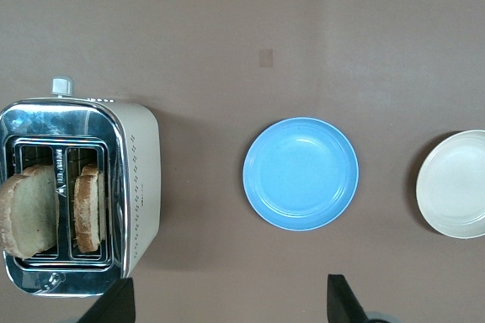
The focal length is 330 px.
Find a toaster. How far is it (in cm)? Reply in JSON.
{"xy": [64, 131], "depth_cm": 37.1}
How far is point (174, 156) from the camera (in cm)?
56.4
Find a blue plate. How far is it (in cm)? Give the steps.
Position in the image: (300, 165)
Edge pixels: (243, 174), (358, 174)
Span in the image = 358 - 243 = 115 px
Physical span ≈ 19.7 cm
Depth = focal length * physical span / span in the image = 330 * 19.7 / 115 = 56.5 cm
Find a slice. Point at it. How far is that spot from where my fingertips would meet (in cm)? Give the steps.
Where the fingertips would meet: at (233, 283), depth ≈ 16.4 cm
Slice: at (27, 198), depth ≈ 36.7 cm
Forward = object depth - fingertip depth = 36.7 - 16.4 = 20.3 cm
Right of the fingertips ≈ -24.7 cm
Down from the fingertips ≈ -1.8 cm
Distance = sqrt(forward^2 + right^2 + down^2) = sqrt(20.3^2 + (-24.7)^2 + (-1.8)^2) = 32.0 cm
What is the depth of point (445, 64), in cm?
56.0
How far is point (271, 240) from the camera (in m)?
0.596
